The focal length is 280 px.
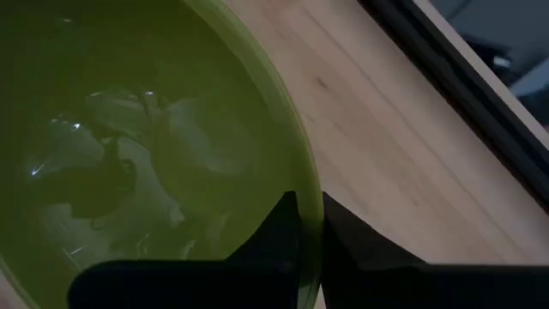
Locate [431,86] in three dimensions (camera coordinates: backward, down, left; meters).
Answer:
(-0.212, -0.053, -0.118)

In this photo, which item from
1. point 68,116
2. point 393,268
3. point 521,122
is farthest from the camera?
point 521,122

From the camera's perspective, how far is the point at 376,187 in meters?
0.216

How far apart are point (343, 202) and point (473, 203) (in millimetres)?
97

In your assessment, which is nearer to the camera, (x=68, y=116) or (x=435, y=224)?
(x=68, y=116)

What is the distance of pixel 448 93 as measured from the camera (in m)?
0.209

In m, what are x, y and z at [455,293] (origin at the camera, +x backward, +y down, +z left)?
(-0.036, 0.018, -0.023)

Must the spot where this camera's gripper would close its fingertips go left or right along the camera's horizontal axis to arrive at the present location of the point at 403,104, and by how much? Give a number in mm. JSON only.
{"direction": "right", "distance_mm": 86}

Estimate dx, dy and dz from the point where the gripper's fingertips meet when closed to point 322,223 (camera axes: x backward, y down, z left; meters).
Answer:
(0.022, 0.003, -0.003)

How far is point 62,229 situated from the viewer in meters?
0.151

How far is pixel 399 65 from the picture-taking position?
21.4 cm

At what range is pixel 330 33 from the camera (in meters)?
0.218

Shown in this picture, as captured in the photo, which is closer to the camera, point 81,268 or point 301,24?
point 81,268

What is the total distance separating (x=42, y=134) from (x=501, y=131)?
0.292 meters

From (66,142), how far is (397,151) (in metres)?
0.216

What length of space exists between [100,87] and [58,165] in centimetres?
5.0

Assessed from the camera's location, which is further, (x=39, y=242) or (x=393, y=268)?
(x=39, y=242)

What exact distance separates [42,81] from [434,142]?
25.0 centimetres

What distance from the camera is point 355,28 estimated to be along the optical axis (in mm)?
217

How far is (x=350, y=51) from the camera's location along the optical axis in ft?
0.712

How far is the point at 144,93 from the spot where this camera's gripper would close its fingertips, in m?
0.097

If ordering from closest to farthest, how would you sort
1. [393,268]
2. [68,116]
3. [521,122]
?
[393,268]
[68,116]
[521,122]

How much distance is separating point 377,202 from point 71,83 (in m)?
0.209

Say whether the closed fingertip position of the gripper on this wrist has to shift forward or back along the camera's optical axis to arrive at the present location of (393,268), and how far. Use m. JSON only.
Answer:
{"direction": "back", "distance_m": 0.063}

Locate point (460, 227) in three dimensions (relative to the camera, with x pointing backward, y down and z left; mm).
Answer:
(-211, 55, -139)

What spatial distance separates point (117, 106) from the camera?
144mm

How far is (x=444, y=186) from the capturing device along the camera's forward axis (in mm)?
212
